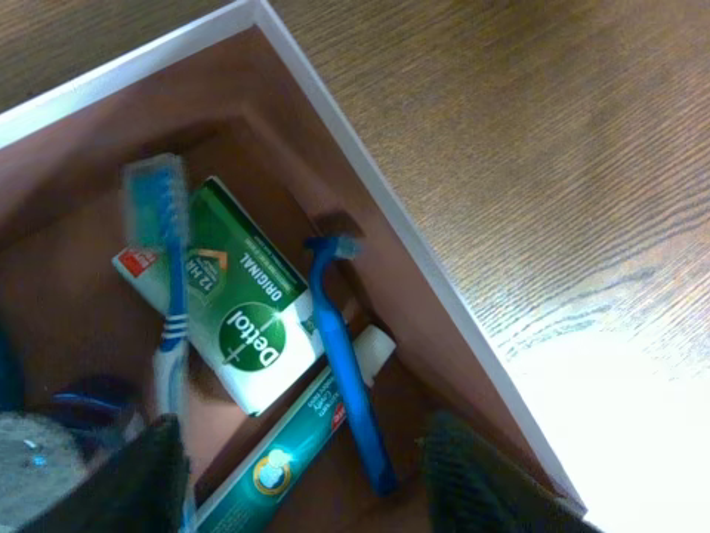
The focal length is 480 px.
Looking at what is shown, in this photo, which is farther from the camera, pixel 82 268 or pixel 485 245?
pixel 485 245

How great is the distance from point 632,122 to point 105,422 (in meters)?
0.32

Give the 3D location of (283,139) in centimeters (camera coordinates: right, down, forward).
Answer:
(-3.0, -5.3, 20.0)

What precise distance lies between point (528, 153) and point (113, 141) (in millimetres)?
214

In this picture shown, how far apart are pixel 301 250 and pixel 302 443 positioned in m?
0.09

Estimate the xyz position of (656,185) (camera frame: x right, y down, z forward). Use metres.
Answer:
(0.175, -0.047, 0.297)

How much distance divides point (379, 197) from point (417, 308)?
1.87 inches

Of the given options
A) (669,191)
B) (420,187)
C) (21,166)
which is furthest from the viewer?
(669,191)

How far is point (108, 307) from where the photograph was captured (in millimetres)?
204

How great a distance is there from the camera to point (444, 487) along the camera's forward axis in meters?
0.08

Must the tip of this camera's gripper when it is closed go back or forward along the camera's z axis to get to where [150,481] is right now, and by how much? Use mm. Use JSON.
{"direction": "back", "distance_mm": 24}

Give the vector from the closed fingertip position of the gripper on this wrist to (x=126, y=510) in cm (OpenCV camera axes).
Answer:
(-2.1, -0.1, -3.3)

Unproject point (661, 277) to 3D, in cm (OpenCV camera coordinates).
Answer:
(17.4, 0.6, 28.9)

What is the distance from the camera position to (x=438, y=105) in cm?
26.5

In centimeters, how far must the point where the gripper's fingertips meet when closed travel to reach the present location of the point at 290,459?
11.7

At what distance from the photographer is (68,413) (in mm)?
140

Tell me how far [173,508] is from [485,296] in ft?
0.67

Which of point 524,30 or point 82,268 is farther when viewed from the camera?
point 524,30

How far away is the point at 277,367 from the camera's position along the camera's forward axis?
0.642 ft

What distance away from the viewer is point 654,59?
30.9cm

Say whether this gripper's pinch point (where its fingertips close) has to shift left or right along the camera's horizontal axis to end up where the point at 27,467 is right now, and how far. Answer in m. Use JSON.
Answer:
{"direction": "left", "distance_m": 0.068}

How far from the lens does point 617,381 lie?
27.2 centimetres

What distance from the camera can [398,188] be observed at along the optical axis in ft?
0.83

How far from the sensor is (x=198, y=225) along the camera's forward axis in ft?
0.64

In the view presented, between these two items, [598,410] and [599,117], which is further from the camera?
[599,117]

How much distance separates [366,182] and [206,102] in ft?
0.27

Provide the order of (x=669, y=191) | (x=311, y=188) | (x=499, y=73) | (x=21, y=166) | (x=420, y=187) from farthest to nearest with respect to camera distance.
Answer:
(x=669, y=191) → (x=499, y=73) → (x=420, y=187) → (x=311, y=188) → (x=21, y=166)
